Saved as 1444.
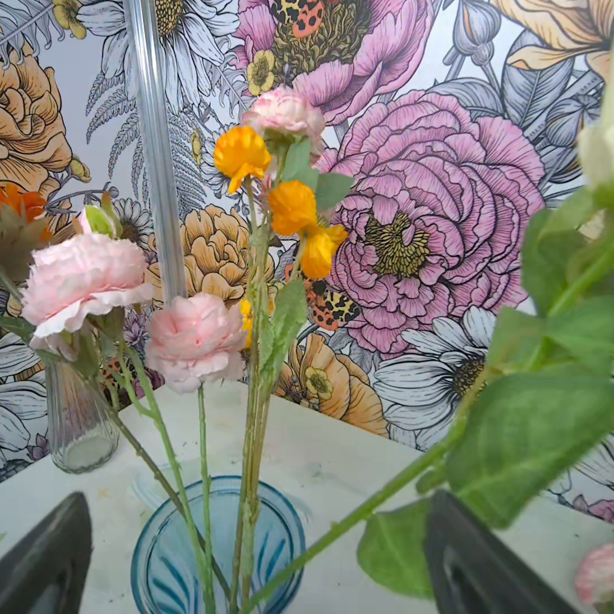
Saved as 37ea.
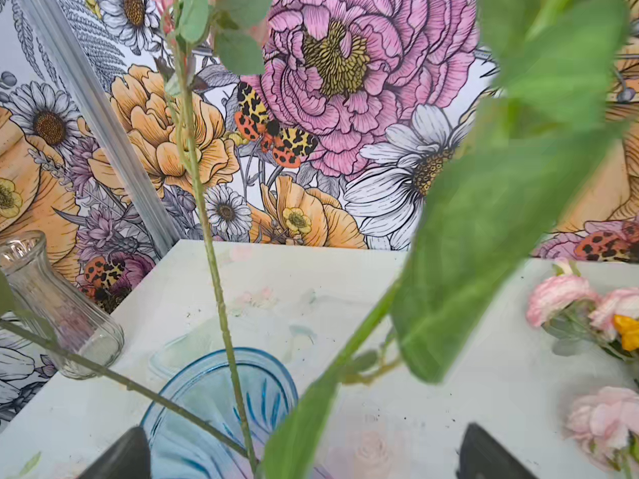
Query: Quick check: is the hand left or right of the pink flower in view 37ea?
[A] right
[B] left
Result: B
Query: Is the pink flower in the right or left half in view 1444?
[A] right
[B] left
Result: B
